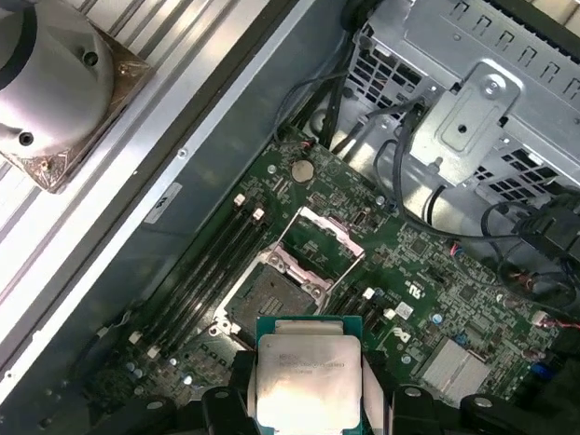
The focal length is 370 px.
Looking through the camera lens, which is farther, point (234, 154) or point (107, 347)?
point (107, 347)

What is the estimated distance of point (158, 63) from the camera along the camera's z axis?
1.214 feet

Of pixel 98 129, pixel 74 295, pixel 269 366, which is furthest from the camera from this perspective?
pixel 98 129

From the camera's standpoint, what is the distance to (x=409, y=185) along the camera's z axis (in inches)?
13.65

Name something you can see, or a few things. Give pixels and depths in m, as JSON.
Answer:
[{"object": "cpu cover", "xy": [343, 240], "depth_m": 0.324}]

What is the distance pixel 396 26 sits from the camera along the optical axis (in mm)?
261

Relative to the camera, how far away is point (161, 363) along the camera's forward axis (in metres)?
0.30

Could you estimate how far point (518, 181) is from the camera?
29.7 centimetres

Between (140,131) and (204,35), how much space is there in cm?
11.6

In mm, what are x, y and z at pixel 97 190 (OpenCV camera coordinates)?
(-189, -26, 360)

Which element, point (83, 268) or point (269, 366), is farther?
point (83, 268)

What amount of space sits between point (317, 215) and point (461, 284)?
5.52 inches

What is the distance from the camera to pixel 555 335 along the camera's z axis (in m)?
0.32

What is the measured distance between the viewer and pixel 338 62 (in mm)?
342

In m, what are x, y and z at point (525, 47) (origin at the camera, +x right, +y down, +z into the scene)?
(0.163, -0.118, 0.257)

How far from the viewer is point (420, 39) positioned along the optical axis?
0.26 metres

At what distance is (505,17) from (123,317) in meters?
0.37

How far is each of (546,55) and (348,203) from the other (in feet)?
0.58
